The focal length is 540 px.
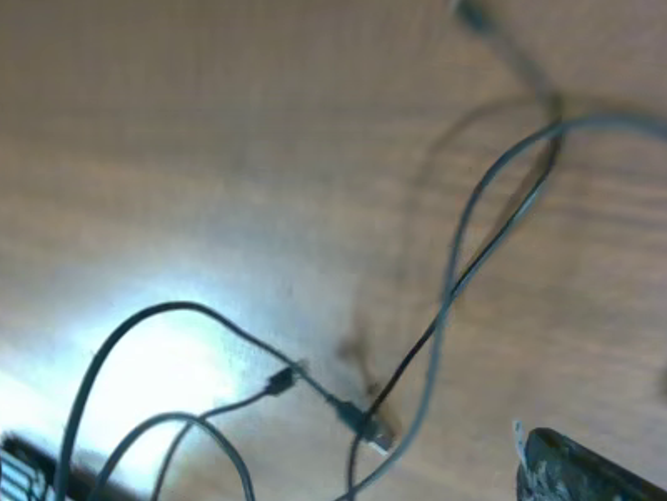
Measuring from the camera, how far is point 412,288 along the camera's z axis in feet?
1.085

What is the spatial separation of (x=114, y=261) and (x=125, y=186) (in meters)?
0.067

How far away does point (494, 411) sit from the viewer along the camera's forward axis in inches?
12.60

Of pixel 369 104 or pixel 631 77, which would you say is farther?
pixel 369 104

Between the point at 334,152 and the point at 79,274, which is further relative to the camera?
the point at 79,274

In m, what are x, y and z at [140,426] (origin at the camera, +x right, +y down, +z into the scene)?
(-0.169, 0.154, 0.456)

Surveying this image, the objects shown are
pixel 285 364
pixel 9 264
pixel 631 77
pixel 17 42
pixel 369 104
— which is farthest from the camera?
pixel 9 264

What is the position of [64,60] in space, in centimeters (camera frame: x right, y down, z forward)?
(-22.9, -16.1, 43.4)

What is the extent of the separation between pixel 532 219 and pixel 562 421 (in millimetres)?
109

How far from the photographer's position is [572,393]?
0.987 feet

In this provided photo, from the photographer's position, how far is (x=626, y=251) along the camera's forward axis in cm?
28.1

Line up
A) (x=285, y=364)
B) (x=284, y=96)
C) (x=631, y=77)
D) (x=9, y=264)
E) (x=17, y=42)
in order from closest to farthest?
(x=631, y=77) < (x=284, y=96) < (x=285, y=364) < (x=17, y=42) < (x=9, y=264)

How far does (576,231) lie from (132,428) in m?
0.383

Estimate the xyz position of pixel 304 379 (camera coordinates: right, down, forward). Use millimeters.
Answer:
(-21, 89, 373)

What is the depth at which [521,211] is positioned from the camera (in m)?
0.299

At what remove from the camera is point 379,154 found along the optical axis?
1.075ft

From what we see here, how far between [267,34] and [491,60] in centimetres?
14.1

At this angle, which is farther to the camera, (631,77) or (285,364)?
(285,364)

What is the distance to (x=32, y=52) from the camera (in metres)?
0.451

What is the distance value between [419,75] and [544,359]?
16.9cm

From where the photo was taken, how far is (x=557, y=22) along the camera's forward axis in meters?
0.279

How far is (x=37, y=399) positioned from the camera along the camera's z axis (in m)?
0.522

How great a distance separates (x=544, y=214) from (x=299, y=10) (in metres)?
0.188
